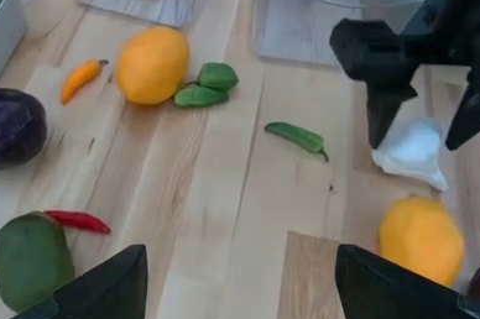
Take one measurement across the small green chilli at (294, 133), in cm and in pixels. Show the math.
True span: about 5.3 cm
Endpoints: (271, 122), (323, 148)
Span in the image = sqrt((323 - 271)^2 + (148 - 122)^2) = 58 px
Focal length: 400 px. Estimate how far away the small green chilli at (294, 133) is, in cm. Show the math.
Distance = focal length * true span / span in the image = 400 * 5.3 / 58 = 36.6 cm
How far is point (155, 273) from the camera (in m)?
0.305
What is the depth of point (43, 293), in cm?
25.6
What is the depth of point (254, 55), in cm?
42.0
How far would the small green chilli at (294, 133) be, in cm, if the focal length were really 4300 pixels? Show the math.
Distance = focal length * true span / span in the image = 4300 * 5.3 / 58 = 392.9 cm
